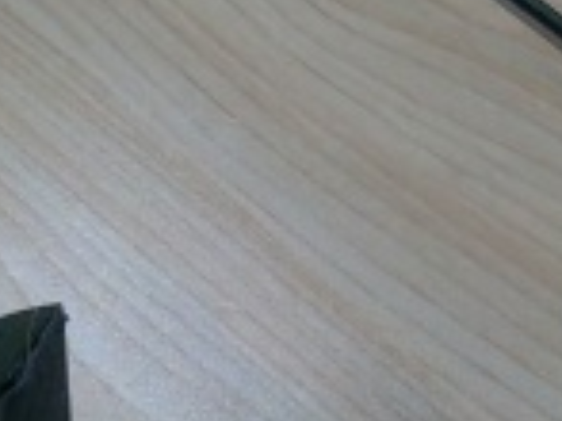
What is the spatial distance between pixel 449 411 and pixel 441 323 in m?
0.01

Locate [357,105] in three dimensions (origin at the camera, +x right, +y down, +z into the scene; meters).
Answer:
(0.014, -0.019, 0.159)

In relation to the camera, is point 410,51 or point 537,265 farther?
point 410,51

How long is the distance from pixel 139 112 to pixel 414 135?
5.1 centimetres

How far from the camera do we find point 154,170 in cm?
14.7

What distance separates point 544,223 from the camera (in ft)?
0.49

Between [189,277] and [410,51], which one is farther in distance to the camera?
[410,51]

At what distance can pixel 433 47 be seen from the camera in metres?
0.17

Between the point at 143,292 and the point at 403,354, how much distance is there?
44 mm

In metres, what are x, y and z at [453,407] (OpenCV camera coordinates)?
(0.027, 0.031, 0.131)

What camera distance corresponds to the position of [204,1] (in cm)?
16.7

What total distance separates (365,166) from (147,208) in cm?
4.0

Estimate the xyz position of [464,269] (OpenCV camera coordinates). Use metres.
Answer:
(0.031, 0.010, 0.144)

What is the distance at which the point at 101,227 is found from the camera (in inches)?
5.54

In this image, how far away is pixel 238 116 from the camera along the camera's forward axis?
0.15 metres

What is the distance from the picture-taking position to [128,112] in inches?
6.02

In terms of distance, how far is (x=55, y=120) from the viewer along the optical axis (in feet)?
0.49

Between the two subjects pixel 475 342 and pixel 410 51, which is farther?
pixel 410 51

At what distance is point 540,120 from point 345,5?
4.4cm

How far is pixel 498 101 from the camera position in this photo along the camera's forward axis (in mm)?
162

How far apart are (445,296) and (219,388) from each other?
0.04 m
